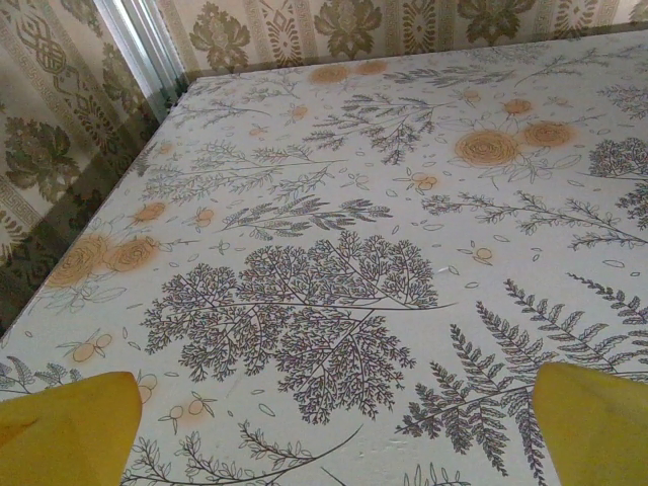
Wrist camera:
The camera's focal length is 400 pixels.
For the log: distance between the surface at (584, 58) and the surface at (294, 399) in inches? Round it. Answer in a sentence.
They're about 14 inches apart.
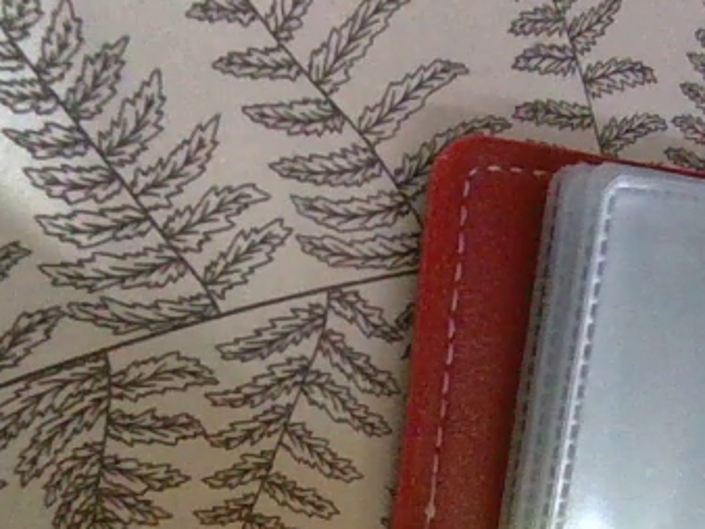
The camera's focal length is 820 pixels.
For the log: distance between the surface at (616, 294) and the surface at (378, 402) in inches? Round it. Answer in a sentence.
They're about 1 inch apart.
